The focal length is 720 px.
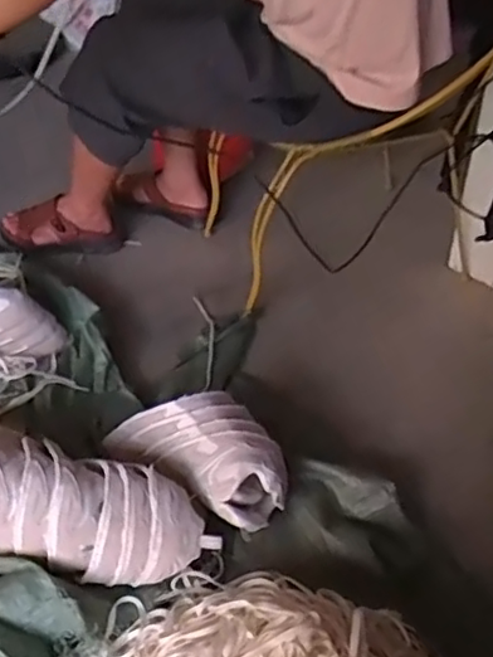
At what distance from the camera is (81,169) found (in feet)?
4.98

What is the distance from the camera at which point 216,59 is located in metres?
1.28

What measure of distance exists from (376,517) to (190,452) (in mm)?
289

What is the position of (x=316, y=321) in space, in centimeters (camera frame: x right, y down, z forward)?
(14.1, -0.5, 151.5)

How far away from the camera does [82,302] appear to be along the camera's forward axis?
1456 mm

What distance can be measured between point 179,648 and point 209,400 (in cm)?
38.5

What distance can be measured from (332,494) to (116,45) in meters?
0.89

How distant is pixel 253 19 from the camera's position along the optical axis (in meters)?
1.25

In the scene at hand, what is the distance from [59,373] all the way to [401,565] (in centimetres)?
70.3

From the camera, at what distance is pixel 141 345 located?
55.47 inches

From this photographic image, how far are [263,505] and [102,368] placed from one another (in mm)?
432

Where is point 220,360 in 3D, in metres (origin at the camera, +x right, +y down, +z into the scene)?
(-0.051, 0.067, 1.365)

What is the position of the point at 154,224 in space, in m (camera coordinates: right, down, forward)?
(-0.227, -0.238, 1.792)

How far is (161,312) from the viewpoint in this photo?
1511 millimetres

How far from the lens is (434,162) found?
1.74 meters

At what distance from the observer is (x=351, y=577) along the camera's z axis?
1.00 metres

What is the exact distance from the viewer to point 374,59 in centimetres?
118.1
